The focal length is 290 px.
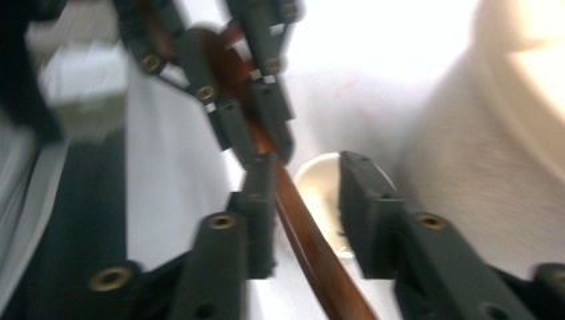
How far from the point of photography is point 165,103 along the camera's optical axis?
0.865 feet

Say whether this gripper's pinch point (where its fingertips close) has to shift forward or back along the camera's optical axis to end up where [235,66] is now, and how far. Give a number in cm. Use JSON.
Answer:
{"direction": "forward", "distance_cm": 3.6}

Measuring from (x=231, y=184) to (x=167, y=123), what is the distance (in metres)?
0.082

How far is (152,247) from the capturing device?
20.8 cm

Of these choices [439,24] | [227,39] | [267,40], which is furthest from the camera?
[439,24]

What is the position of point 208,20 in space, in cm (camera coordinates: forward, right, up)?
(31.6, -8.0, 15.4)

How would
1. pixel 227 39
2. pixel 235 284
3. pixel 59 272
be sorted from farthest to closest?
pixel 59 272, pixel 227 39, pixel 235 284

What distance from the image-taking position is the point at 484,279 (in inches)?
2.03

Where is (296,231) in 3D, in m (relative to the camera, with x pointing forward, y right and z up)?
(0.091, 0.005, -0.022)

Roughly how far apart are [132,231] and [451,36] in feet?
1.288

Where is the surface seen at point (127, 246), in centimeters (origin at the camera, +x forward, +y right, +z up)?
(20.8, -11.1, -6.2)

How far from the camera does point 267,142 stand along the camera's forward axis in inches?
5.31

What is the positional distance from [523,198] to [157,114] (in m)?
0.264

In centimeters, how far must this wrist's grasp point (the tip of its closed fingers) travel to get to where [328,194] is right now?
11.8

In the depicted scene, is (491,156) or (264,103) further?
(491,156)

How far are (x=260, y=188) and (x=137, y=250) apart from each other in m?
0.168

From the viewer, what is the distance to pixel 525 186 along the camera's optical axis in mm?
136

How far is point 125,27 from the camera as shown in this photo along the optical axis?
106mm

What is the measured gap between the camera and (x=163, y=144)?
245mm

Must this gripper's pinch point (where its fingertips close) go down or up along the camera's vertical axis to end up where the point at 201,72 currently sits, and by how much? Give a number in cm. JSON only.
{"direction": "up", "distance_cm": 4.3}

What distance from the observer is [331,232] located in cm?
21.9

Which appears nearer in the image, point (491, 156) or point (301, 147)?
point (491, 156)

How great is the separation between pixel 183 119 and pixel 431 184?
208 mm

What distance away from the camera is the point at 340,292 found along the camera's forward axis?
7.8 centimetres

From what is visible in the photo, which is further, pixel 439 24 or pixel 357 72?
pixel 439 24

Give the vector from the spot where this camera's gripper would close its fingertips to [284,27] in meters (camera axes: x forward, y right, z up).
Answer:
(0.012, -0.008, 0.066)

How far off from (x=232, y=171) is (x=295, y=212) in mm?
152
